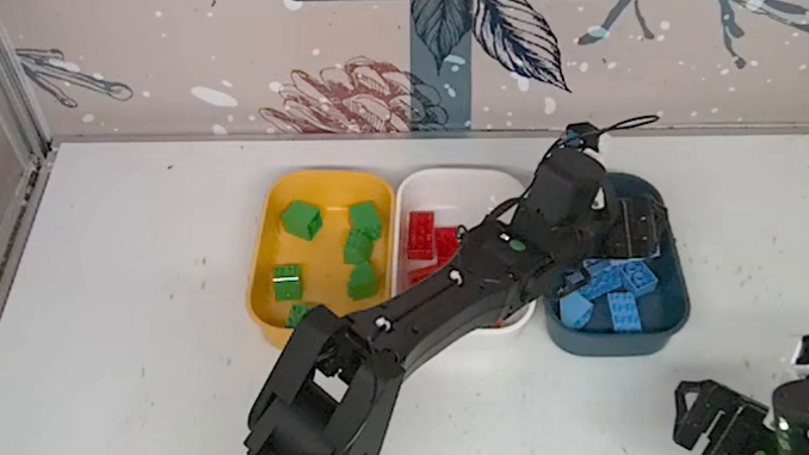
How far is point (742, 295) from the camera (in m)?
1.060
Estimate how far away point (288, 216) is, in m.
1.106
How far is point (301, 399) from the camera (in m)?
0.664
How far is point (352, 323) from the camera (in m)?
0.676
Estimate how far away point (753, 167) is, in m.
1.198
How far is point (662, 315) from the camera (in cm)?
103.0
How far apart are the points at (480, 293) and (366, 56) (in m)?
0.534
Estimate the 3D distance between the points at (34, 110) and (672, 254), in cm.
88.7
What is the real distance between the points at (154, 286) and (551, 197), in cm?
53.4
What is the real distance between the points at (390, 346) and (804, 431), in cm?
30.8
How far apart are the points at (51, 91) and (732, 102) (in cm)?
96.3
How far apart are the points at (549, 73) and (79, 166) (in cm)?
67.4
